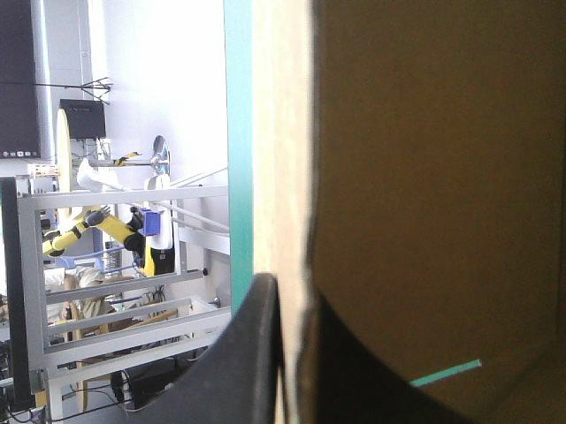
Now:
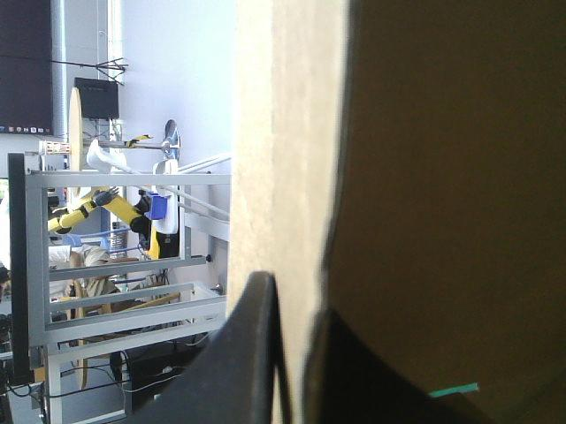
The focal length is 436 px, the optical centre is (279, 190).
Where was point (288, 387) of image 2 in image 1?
moved
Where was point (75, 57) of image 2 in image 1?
[59, 79]
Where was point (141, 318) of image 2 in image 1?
[141, 335]
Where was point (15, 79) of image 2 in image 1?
[0, 104]
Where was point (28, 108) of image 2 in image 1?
[14, 132]
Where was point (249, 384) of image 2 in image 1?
on the gripper
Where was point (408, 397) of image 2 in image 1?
on the gripper
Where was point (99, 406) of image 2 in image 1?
out of view
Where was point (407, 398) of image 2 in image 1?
on the gripper
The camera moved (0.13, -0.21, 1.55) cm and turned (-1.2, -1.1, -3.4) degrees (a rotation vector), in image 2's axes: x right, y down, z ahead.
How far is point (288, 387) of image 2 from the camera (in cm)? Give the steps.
In image 1: it moved, so can't triangulate
Estimated depth ≈ 8.3 cm
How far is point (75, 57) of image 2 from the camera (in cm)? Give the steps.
In image 1: (59, 79)
Lens distortion: small
Without the rotation = (59, 79) rotated by (1.2, 1.1, 3.4) degrees = (75, 58)
Shift in y = 58 - 57 = 1 px, too small to triangulate
Estimated depth ≈ 396.9 cm
